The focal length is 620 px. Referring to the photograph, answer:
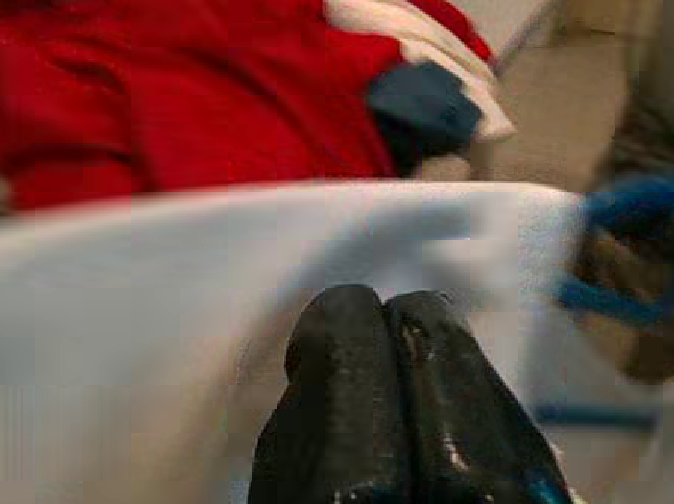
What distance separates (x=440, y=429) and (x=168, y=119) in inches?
12.53

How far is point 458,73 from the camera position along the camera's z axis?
564 mm

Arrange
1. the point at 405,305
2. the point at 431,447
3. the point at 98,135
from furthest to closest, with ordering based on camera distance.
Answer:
the point at 98,135 → the point at 405,305 → the point at 431,447

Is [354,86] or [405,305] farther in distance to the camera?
[354,86]

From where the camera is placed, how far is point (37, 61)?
1.257 feet

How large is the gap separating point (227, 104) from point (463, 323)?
323 mm

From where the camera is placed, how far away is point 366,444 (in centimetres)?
6.0

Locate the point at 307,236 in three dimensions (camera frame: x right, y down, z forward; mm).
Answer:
(-5, -3, 109)

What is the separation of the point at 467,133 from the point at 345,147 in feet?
0.510

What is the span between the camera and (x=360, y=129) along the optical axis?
406 millimetres

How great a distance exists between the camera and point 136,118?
337 millimetres

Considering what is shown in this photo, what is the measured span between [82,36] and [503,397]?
43.3cm

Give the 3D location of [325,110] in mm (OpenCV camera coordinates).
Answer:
(-7, -88, 389)

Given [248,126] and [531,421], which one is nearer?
[531,421]

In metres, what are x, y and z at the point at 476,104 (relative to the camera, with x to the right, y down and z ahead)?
(0.117, -0.122, 0.519)

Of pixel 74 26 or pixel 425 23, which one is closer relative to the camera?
pixel 74 26

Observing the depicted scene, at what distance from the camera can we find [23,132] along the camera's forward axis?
0.336 meters

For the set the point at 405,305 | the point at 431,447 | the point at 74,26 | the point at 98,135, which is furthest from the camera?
the point at 74,26

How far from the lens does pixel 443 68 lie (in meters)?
0.501

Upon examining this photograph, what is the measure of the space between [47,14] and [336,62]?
219 millimetres

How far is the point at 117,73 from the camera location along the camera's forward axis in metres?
0.367

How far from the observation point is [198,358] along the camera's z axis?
0.093 meters

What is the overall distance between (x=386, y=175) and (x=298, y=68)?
0.092 m
